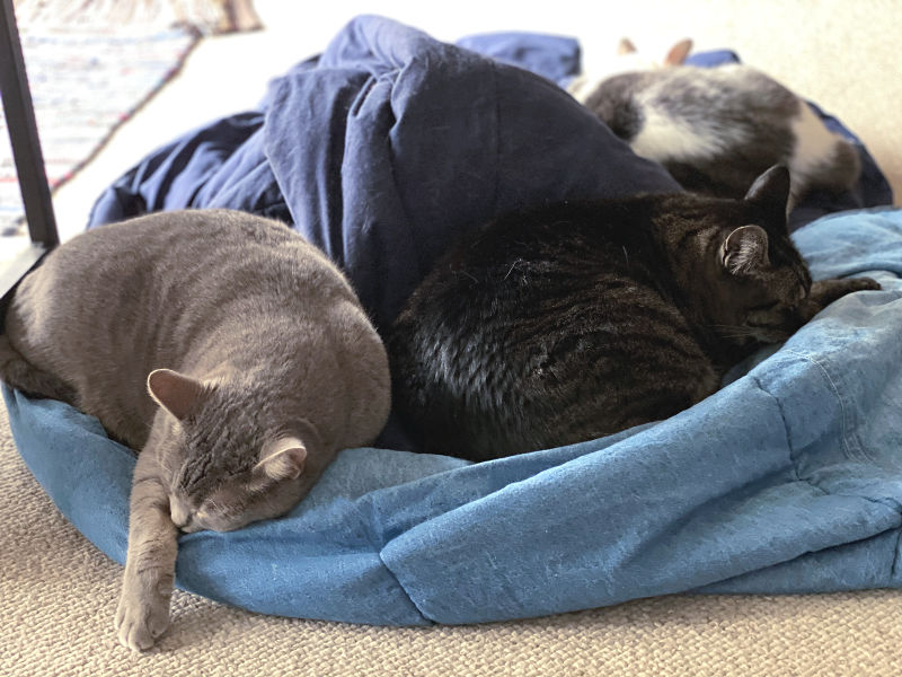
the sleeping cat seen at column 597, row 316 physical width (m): 0.20
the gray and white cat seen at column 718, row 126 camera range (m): 1.54
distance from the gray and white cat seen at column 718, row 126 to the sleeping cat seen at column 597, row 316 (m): 0.46
